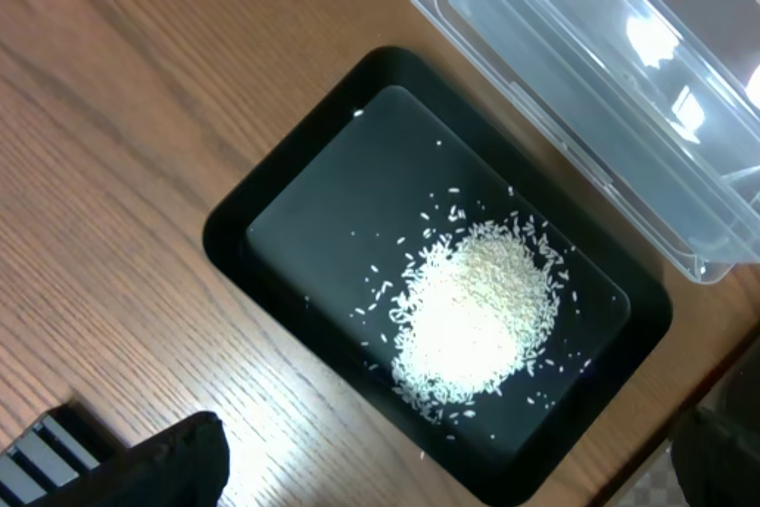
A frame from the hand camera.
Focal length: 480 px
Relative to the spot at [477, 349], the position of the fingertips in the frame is lower.
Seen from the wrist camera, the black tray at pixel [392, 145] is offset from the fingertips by 4.0 centimeters to the left.
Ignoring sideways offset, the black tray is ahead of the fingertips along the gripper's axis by 28.1 centimeters.
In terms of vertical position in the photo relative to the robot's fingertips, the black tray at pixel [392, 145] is further up.
